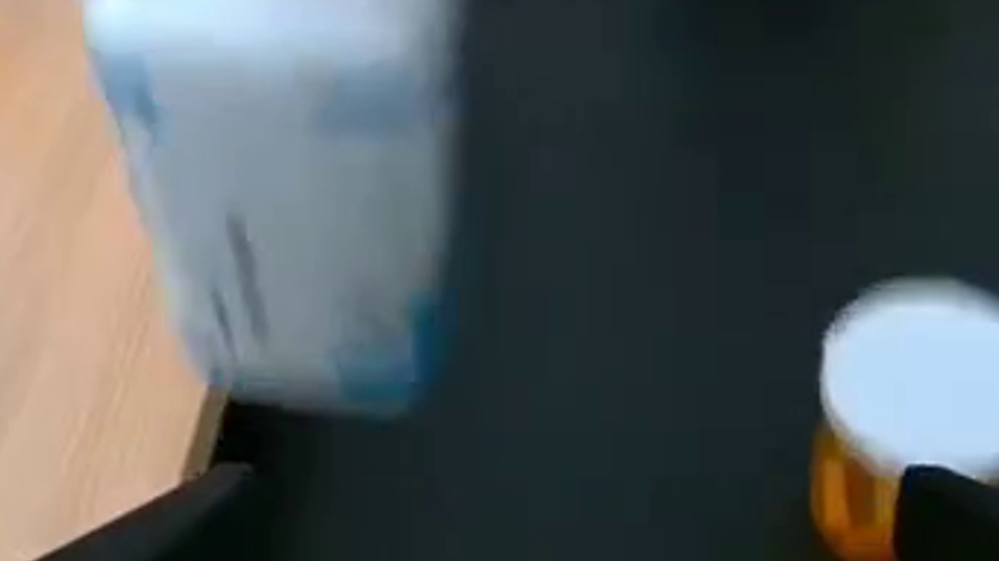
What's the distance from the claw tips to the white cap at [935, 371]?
4.9 inches.

